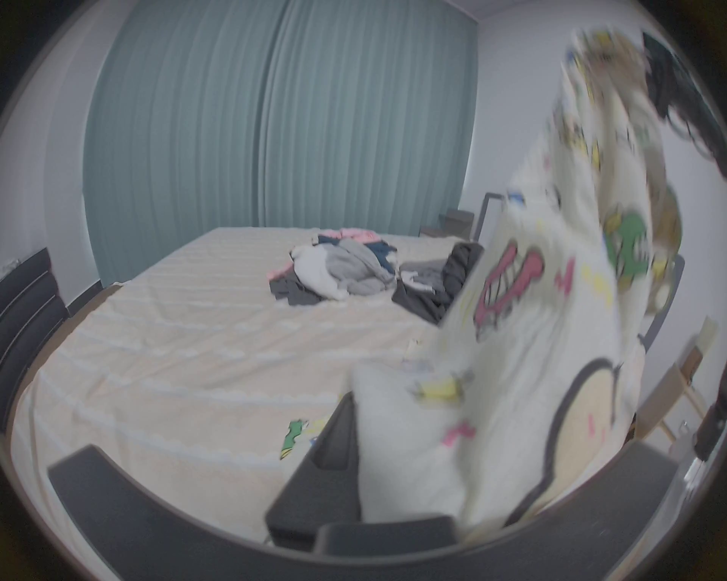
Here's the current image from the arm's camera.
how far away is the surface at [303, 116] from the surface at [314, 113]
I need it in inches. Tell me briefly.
Straight line: 2.8 inches.

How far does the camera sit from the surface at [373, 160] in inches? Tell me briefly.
Approximately 51.5 inches.

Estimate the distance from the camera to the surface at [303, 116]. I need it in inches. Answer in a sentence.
That's 39.6 inches.

